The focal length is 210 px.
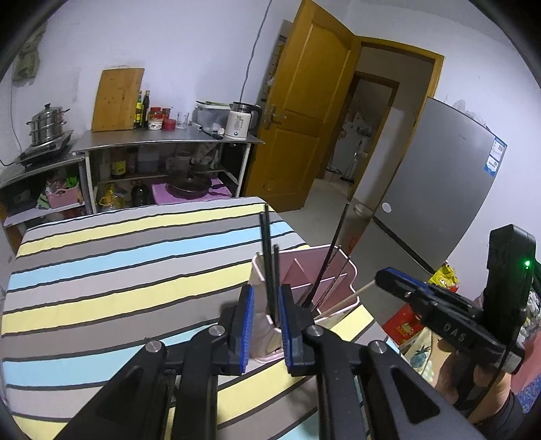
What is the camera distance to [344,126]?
3191 millimetres

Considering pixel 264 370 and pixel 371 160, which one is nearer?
pixel 264 370

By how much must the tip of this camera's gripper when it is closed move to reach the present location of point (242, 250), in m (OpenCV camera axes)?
(-0.059, 0.000, 0.349)

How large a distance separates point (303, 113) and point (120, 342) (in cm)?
180.5

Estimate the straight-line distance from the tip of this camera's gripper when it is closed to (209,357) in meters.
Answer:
0.071

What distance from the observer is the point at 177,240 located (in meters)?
0.444

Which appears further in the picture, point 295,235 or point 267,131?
point 267,131

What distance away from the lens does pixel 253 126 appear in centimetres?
128.1

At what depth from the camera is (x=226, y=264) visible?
17.02 inches

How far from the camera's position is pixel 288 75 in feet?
3.978

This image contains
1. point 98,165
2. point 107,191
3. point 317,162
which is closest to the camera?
point 98,165

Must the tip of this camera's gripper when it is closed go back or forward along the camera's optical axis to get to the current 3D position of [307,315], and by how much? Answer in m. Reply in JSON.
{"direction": "back", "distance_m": 0.039}

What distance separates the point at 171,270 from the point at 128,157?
1.258m

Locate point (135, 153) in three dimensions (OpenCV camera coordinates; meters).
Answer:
(-0.936, -0.578, 1.160)

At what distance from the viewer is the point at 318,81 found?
1.350 meters

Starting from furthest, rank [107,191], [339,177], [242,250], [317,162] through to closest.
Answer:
[339,177]
[317,162]
[107,191]
[242,250]

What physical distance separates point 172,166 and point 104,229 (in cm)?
114.9

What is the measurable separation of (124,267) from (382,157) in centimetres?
318.7

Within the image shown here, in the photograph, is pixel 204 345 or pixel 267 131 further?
pixel 267 131

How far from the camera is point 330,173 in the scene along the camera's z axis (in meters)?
3.545

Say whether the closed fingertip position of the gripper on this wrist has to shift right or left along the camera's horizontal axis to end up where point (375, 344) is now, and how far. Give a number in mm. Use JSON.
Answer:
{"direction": "right", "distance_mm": 42}

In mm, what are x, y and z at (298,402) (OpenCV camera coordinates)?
(46, 250, 233)

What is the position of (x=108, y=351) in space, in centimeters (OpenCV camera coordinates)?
(-24.4, 17.8, 20.8)

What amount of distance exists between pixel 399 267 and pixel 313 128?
53.57 inches

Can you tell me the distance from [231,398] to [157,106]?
1654 millimetres

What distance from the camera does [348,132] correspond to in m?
3.286

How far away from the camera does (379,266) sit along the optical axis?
1115 mm
